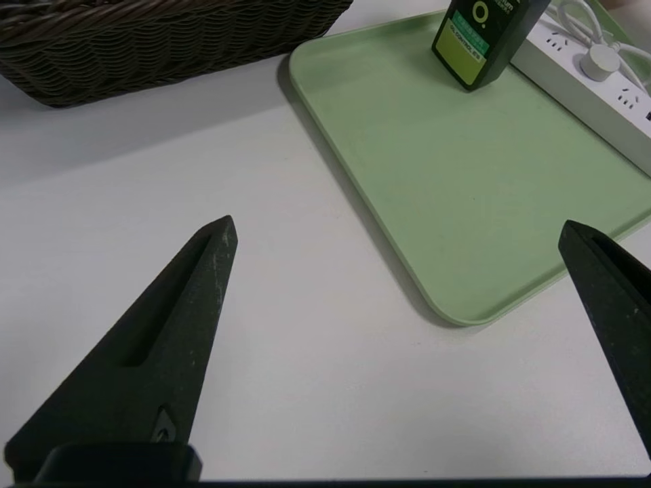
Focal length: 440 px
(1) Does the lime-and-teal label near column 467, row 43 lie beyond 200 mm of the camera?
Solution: Yes
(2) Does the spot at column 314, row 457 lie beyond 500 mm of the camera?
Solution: No
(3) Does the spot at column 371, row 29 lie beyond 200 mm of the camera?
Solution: Yes
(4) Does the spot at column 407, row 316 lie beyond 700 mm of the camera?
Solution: No
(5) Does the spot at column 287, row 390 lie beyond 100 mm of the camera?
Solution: Yes
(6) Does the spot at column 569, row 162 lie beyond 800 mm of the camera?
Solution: No
